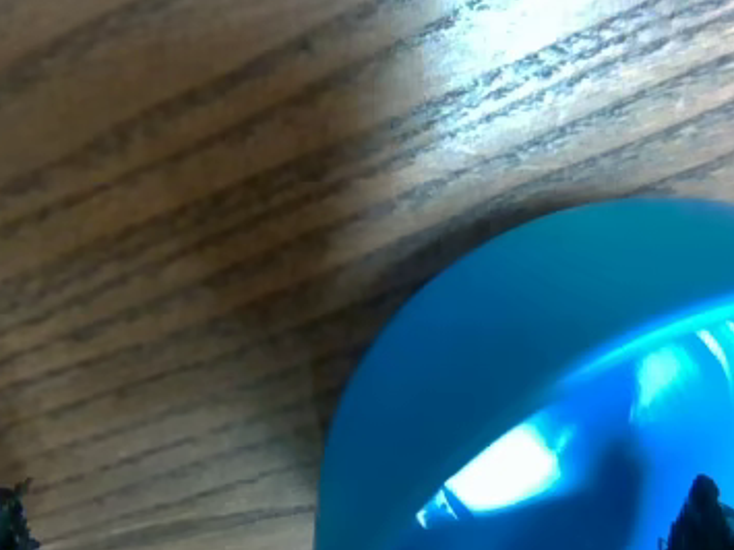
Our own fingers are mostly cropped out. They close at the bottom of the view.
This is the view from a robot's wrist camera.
### Guess how far the smooth blue scoop at column 526, row 352 is from the lens.
Options: 0.03 m | 0.05 m
0.05 m

### Determine, in the wrist camera frame, whether the TCP must shift up or down to point straight at the smooth blue scoop at column 526, row 352.
Options: up | down
up

### Operator check: the smooth blue scoop at column 526, row 352 left or right of TCP?
Options: left | right
right

